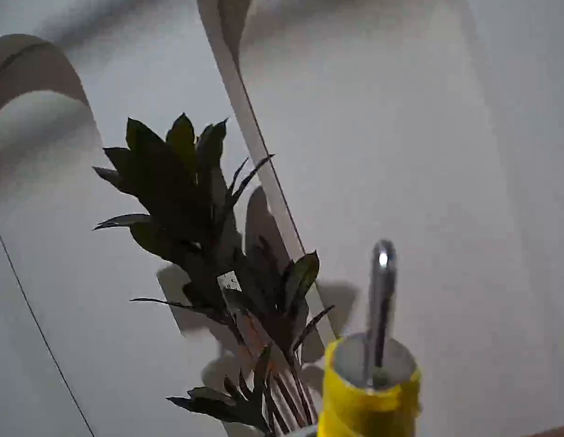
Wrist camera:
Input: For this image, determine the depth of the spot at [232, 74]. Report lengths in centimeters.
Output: Estimated at 164.3 cm.
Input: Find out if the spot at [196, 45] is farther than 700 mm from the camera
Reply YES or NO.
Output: YES
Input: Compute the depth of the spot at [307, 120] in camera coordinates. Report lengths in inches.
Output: 65.7 in from the camera.
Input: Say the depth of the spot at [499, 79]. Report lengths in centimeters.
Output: It's 130.5 cm away.
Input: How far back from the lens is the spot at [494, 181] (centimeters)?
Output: About 150.0 cm.
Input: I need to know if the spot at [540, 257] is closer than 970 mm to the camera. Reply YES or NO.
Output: NO
